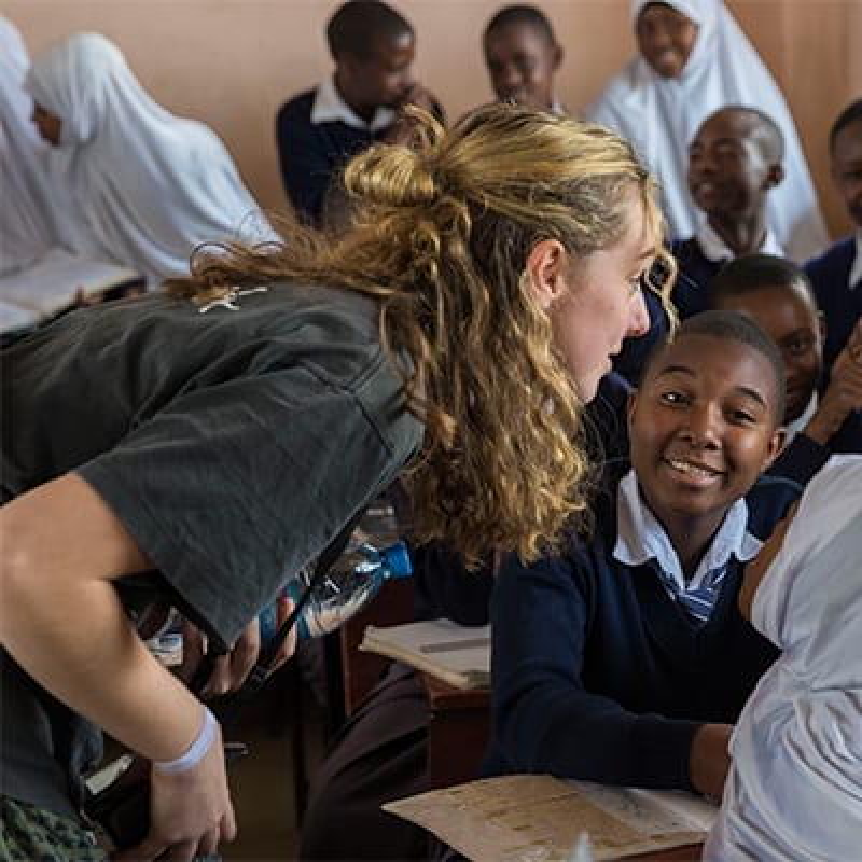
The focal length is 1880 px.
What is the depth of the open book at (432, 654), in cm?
252.3
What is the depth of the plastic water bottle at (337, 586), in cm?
196.4
